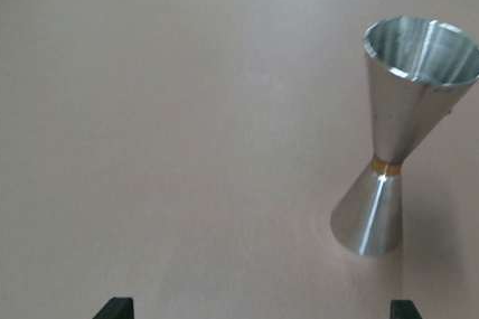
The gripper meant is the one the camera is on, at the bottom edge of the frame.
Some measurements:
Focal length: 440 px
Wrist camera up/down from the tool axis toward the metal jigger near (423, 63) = up
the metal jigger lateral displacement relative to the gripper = right 7 cm
